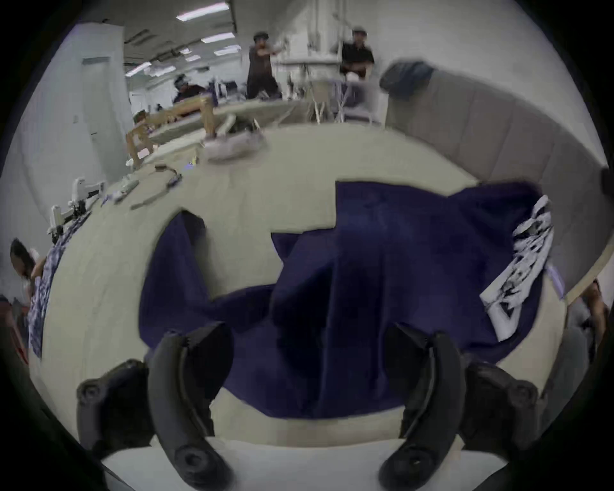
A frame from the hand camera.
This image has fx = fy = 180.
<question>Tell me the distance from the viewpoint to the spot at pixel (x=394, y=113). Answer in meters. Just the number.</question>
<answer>0.685</answer>
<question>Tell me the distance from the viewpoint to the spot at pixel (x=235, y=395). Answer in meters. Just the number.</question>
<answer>0.114</answer>
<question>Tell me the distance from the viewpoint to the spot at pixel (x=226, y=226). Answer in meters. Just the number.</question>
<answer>0.259</answer>
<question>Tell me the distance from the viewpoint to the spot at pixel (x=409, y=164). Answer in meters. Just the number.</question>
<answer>0.411</answer>
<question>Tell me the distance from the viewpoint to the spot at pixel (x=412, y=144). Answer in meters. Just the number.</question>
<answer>0.548</answer>
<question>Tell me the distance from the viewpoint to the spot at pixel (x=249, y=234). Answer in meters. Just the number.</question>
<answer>0.247</answer>
